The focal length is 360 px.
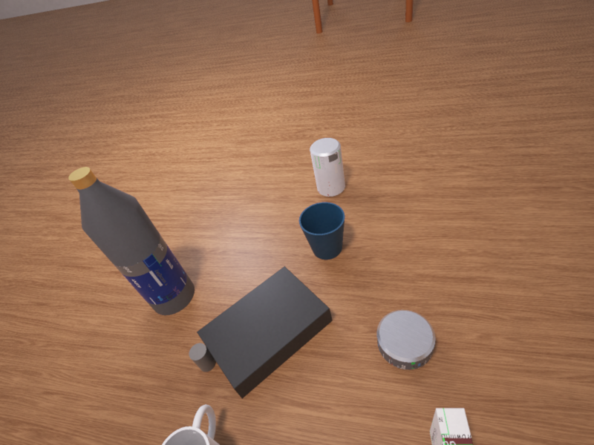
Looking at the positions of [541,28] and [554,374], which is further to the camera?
[541,28]

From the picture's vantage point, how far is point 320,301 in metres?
0.600

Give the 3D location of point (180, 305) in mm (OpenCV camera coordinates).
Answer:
(-220, 157, 684)

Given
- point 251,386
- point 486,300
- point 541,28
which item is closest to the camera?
point 251,386

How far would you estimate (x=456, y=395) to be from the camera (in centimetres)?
50.5

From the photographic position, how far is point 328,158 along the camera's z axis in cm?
75.7

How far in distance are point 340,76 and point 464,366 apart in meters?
1.037

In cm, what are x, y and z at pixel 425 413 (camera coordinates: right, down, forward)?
(17.6, 26.3, 49.7)

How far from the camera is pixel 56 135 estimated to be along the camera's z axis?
4.443 ft

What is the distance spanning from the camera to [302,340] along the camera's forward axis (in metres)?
0.585

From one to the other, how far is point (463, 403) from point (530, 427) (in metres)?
0.079

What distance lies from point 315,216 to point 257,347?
0.276 meters

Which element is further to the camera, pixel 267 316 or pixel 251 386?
pixel 267 316

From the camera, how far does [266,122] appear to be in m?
1.135

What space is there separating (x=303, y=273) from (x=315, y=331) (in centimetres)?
13.3

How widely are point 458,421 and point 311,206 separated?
41.9 centimetres

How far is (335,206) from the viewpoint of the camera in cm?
69.0

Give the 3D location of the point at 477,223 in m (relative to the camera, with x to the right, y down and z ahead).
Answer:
(0.354, 0.002, 0.707)

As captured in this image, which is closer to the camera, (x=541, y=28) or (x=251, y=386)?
(x=251, y=386)

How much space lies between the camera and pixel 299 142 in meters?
1.022

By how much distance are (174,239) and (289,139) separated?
0.435 metres

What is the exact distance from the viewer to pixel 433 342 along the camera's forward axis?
52.9cm

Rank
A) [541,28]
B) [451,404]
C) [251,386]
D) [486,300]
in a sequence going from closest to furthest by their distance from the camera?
1. [451,404]
2. [251,386]
3. [486,300]
4. [541,28]
